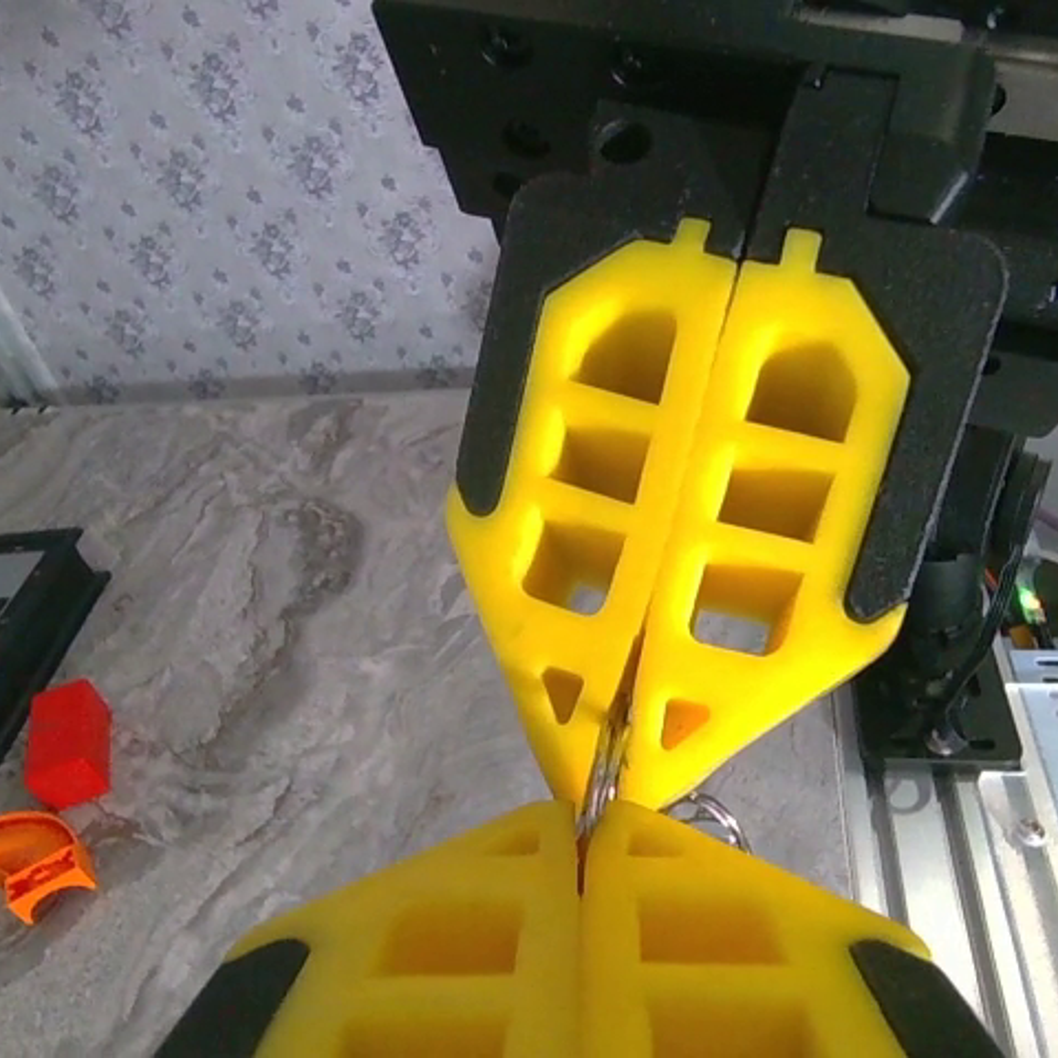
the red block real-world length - 6.4 centimeters.
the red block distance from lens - 44.7 centimeters.
